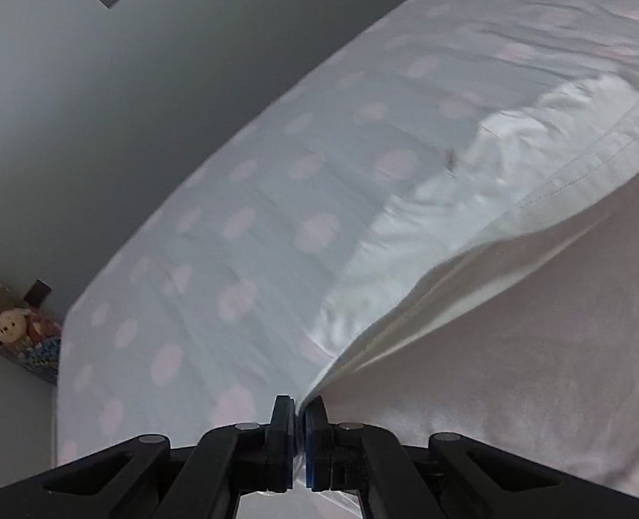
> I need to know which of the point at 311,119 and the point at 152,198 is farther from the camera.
The point at 152,198
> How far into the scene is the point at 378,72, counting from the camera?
About 0.82 m
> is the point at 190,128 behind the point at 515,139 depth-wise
Yes
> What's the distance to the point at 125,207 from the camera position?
About 1.69 m
